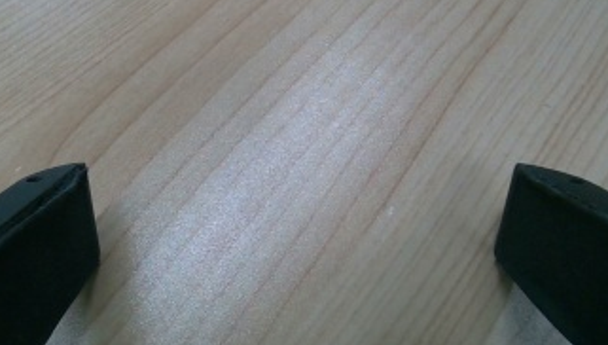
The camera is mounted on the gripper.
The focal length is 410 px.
Euclidean distance pixel (196, 237) to the bare table @ (324, 127) (cm) ... 4.4
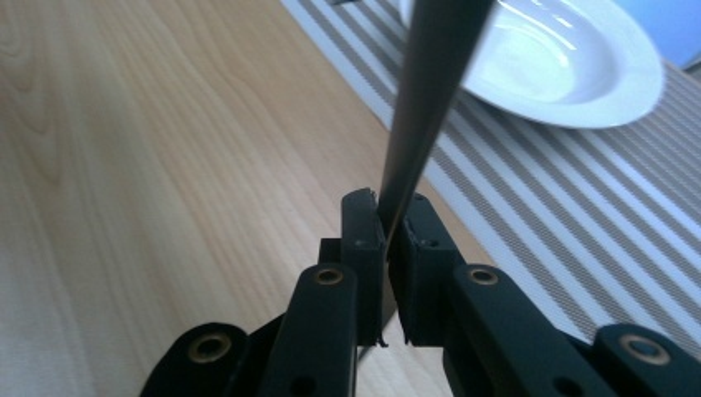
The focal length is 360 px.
Euclidean distance pixel (391, 353) to the slim dark utensil @ (420, 108) (cm) ... 15.1
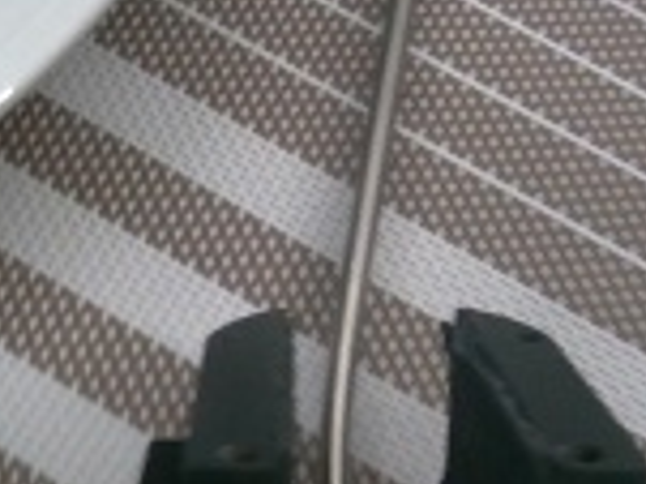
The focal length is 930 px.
Euclidean distance the thin metal utensil handle @ (370, 186) to pixel (566, 284) (cm) ... 3.2
